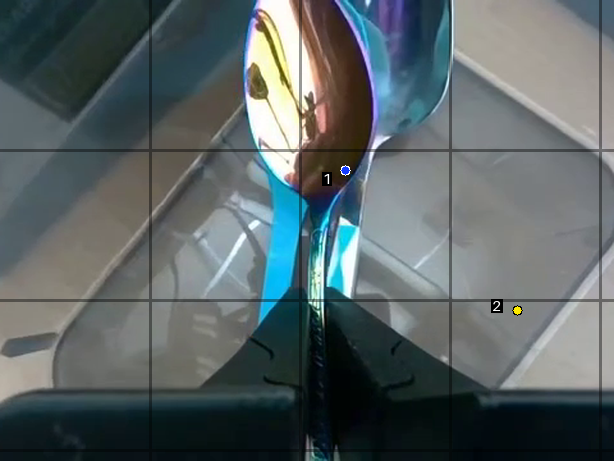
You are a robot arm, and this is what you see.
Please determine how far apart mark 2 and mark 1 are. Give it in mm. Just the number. 75
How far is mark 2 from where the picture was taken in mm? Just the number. 133
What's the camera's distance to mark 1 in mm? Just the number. 101
